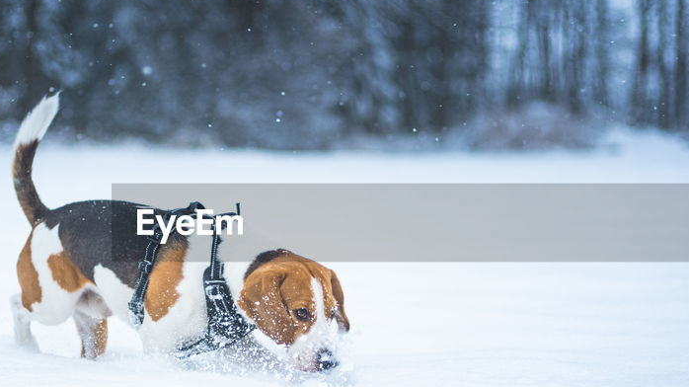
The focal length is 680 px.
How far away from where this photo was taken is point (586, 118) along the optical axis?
14.5 metres

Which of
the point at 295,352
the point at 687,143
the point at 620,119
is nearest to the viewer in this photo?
the point at 295,352

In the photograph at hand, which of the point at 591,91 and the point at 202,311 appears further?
the point at 591,91

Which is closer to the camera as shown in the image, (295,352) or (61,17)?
(295,352)

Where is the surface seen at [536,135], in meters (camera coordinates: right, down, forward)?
(3.81, -1.14, 13.97)

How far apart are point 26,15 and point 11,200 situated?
913 cm

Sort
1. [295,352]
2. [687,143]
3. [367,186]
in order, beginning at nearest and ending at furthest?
[295,352], [367,186], [687,143]

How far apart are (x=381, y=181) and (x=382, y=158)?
416 centimetres

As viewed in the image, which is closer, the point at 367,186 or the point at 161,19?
the point at 367,186

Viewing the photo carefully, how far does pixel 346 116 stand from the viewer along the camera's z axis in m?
16.2

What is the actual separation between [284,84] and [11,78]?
623 centimetres

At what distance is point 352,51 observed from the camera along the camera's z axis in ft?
51.9

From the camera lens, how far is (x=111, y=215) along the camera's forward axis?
2796mm

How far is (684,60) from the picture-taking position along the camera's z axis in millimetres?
17462

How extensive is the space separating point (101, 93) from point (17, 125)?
1968 millimetres

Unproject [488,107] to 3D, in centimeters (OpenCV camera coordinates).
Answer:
(389, -234, 1905)

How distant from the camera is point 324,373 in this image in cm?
230

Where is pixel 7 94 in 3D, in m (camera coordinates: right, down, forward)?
(-7.57, -2.22, 14.96)

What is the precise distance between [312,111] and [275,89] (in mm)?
961

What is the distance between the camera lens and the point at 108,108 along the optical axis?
15.4 metres

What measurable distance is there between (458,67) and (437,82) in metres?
0.74

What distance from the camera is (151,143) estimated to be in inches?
595

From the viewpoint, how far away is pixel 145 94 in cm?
1524
